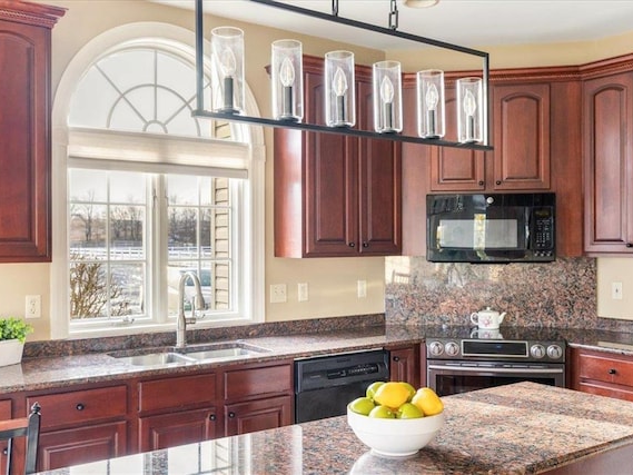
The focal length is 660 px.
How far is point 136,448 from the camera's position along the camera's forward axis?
113 inches

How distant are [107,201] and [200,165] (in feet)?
1.83

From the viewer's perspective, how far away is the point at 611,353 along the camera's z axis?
138 inches

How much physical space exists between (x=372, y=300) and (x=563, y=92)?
1.78m

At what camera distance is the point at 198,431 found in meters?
3.05

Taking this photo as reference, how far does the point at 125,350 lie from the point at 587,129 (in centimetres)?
292

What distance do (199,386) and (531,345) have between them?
6.16 ft

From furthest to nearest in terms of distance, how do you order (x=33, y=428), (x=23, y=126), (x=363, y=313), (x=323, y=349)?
(x=363, y=313) > (x=323, y=349) > (x=23, y=126) > (x=33, y=428)

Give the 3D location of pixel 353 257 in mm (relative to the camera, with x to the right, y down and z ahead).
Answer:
(235, 128, 4233)

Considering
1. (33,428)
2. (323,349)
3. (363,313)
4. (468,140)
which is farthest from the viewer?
(363,313)

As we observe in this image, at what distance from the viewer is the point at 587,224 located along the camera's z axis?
155 inches

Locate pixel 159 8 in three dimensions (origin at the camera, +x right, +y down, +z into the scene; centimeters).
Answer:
(-85, -124, 360)

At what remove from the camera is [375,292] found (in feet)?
14.8

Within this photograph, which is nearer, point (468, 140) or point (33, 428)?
point (33, 428)

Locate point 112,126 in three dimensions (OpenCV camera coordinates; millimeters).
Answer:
(-1092, -597, 3559)

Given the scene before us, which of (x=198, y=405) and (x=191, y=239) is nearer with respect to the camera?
(x=198, y=405)

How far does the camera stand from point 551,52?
4.26 meters

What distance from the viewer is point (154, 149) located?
3.59m

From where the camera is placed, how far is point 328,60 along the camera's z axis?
6.25 ft

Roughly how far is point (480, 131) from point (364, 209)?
1.86 metres

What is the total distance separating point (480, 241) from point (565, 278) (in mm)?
685

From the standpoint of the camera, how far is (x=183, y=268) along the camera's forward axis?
378cm

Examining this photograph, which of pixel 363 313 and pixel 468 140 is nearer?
pixel 468 140
